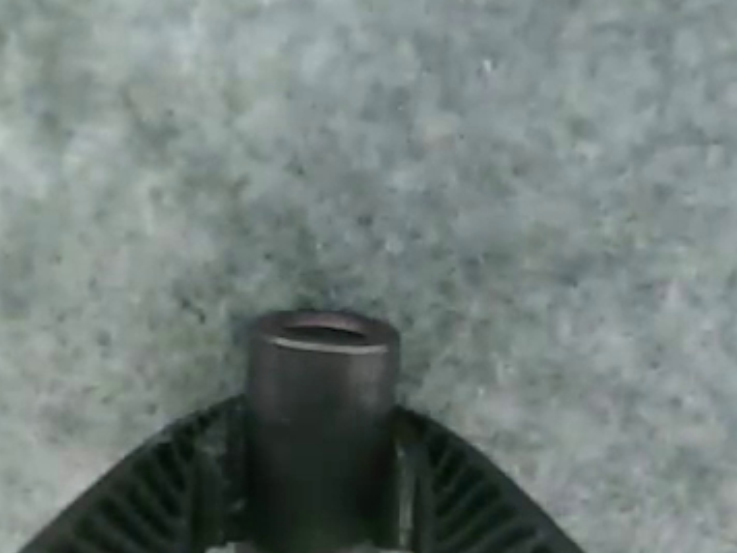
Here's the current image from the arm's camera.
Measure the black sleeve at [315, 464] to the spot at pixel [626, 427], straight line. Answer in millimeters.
41 mm.
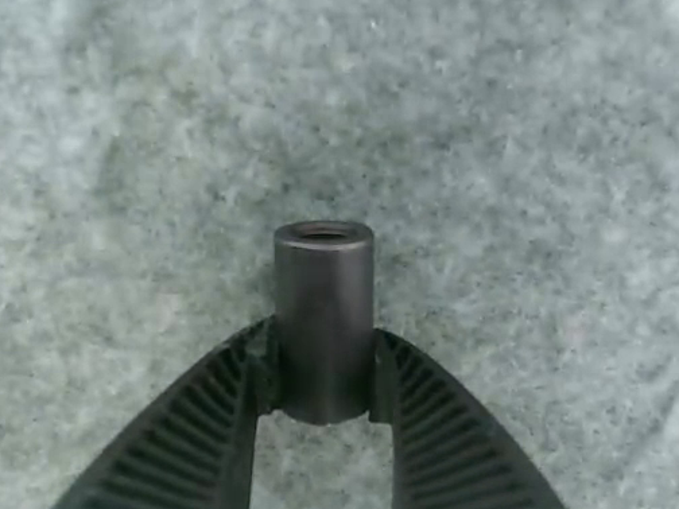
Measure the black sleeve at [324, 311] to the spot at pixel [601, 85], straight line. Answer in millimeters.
72 mm.
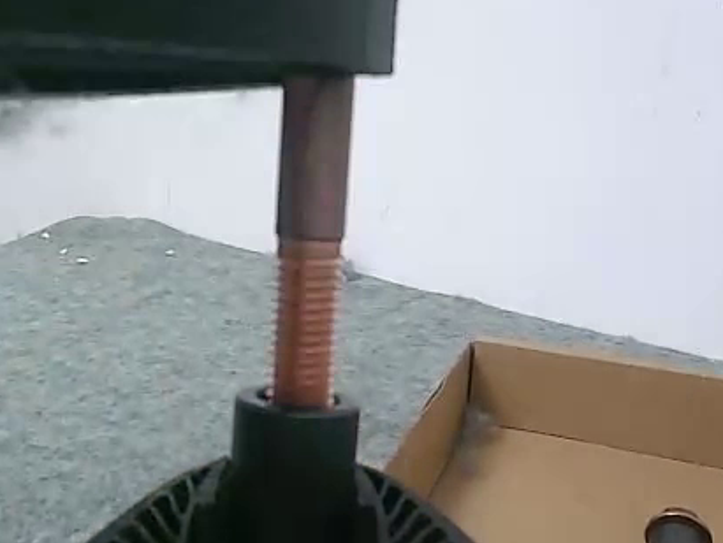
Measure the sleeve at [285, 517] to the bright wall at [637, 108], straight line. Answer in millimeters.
392 mm.
